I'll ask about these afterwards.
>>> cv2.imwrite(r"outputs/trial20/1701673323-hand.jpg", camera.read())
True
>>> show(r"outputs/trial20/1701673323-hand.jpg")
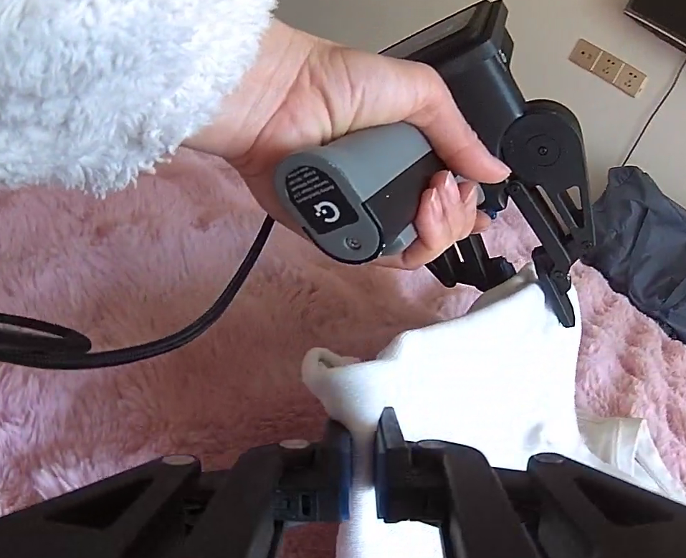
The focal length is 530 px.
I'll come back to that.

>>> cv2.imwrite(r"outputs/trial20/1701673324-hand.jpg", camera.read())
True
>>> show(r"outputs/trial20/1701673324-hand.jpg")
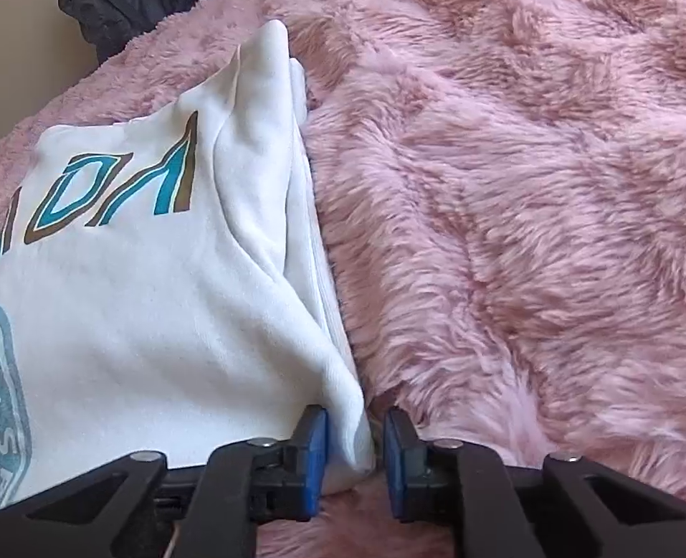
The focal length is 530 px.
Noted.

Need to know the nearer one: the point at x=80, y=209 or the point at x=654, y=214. Pretty sure it's the point at x=654, y=214.
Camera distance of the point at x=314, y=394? Its depth is about 5.7 inches.
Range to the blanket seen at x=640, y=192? About 5.8 inches.
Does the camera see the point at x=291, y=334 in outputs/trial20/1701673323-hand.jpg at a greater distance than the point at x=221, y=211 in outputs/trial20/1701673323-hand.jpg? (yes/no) no
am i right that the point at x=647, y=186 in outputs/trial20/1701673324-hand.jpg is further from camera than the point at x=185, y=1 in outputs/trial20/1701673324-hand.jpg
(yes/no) no
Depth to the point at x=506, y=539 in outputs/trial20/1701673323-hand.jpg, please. 2.4 inches.
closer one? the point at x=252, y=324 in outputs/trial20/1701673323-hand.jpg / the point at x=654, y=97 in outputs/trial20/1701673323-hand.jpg It looks like the point at x=252, y=324 in outputs/trial20/1701673323-hand.jpg is nearer.
